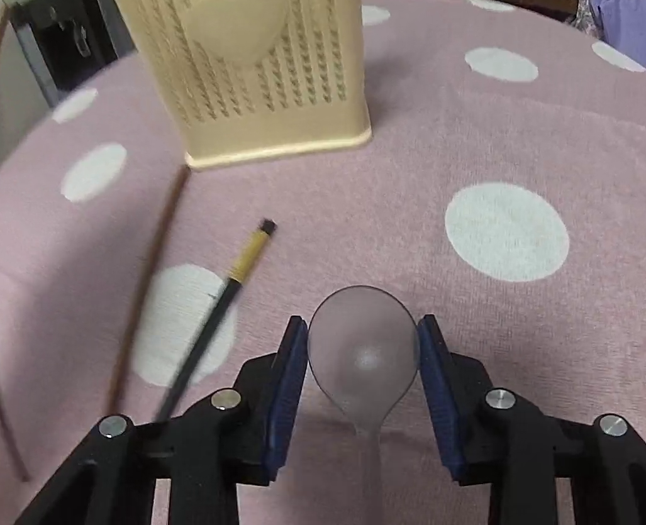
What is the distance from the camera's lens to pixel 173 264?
0.703ft

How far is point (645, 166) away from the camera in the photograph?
0.20m

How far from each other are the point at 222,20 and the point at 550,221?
0.696ft

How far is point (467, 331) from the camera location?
164mm

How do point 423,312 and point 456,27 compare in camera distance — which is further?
point 456,27

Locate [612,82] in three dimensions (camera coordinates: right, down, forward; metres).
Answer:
(0.274, -0.168, 0.263)

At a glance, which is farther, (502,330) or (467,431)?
(502,330)

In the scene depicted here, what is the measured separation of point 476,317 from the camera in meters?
0.17

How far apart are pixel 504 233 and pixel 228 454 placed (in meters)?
0.18

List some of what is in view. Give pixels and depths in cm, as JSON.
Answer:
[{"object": "brown chopstick", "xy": [146, 288], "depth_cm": 20.6}, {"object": "holder", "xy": [253, 55], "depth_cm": 19.2}, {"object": "black-and-yellow chopstick", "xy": [221, 307], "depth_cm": 18.9}, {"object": "grey spoon", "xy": [363, 357], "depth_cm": 12.8}]

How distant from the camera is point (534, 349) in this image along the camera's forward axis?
0.501 ft

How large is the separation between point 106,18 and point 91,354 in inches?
33.33

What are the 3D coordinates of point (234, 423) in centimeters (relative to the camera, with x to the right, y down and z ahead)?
(-1.9, 3.4, 7.5)

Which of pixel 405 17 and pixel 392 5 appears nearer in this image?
pixel 405 17

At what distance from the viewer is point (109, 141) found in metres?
0.31

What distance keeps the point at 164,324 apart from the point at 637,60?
72.1 centimetres

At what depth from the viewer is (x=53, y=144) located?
34.0 centimetres

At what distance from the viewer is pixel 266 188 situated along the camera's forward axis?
238 mm
